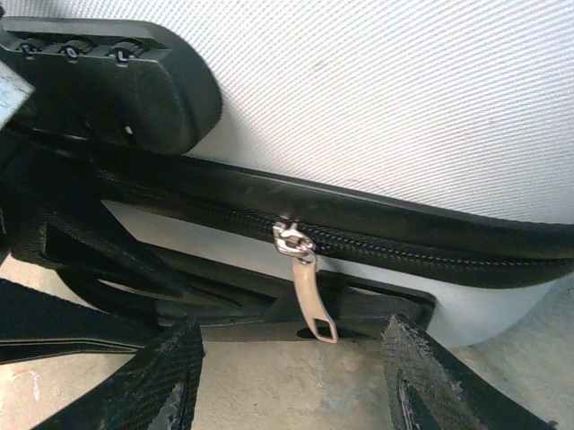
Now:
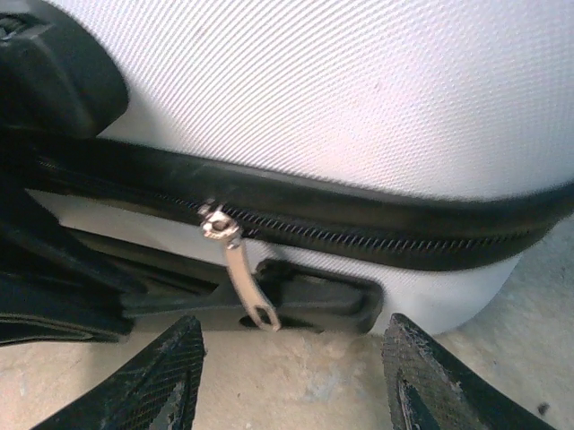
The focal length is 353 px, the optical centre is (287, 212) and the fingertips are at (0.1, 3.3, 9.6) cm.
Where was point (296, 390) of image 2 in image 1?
[312, 401]
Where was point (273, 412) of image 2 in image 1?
[289, 423]
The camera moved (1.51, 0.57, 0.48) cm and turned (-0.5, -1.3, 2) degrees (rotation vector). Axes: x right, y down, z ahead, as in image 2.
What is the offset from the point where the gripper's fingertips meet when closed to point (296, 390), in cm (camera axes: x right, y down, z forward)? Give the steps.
In image 1: (312, 401)
Lens distortion: small
Without the rotation = (312, 401) rotated by (0.5, 1.3, -2) degrees = (326, 396)
Parallax in x = 326 - 296 = 30 px
Pixels from centre = 326 - 287 = 39 px
Depth = (focal length × move right - pixels from centre × move ahead) / parallax = (353 × 1.51 - 39 × 0.48) / 30 = (533.03 - 18.72) / 30 = 514.31 / 30 = 17.1 cm
Right of the camera = (x - centre x) × depth / focal length = (296 - 287) × 17.1 / 353 = 0.4 cm
Down from the camera = (y - centre y) × depth / focal length = (390 - 212) × 17.1 / 353 = 8.6 cm
From the fingertips = (right, down, depth) - fingertips = (0.4, 8.6, 17.1) - (0.1, 3.3, 9.6) = (0.3, 5.3, 7.5) cm
If I closed now, would that point be between the fingertips? no
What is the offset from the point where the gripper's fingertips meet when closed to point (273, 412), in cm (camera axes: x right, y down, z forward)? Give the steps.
In image 1: (289, 423)
Lens distortion: small
Without the rotation = (289, 423) rotated by (0.5, 1.3, -2) degrees = (304, 419)
Parallax in x = 304 - 273 = 31 px
Pixels from centre = 304 - 287 = 17 px
Depth = (focal length × move right - pixels from centre × move ahead) / parallax = (353 × 1.51 - 17 × 0.48) / 31 = (533.03 - 8.16) / 31 = 524.87 / 31 = 16.9 cm
Right of the camera = (x - centre x) × depth / focal length = (273 - 287) × 16.9 / 353 = -0.7 cm
Down from the camera = (y - centre y) × depth / focal length = (412 - 212) × 16.9 / 353 = 9.6 cm
From the fingertips = (right, down, depth) - fingertips = (-0.7, 9.6, 16.9) - (0.1, 3.3, 9.6) = (-0.8, 6.3, 7.3) cm
If I closed now, would that point be between the fingertips? no
